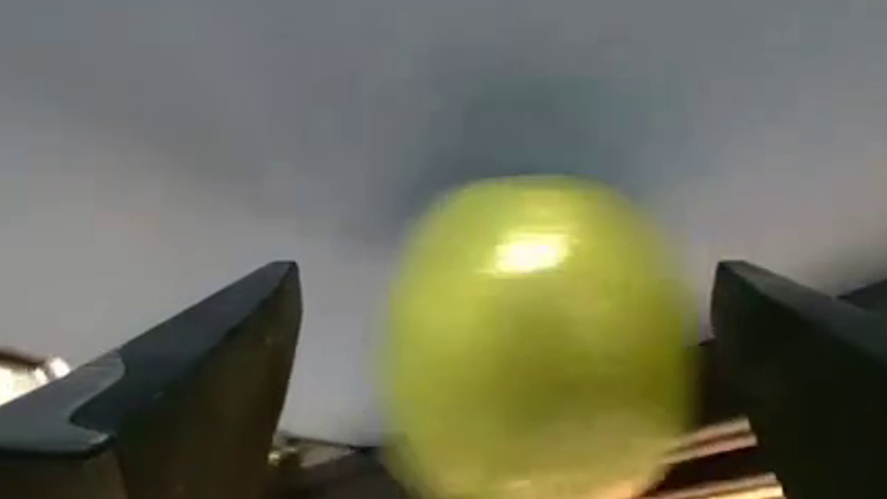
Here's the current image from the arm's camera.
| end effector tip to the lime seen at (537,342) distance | 0.5 in |
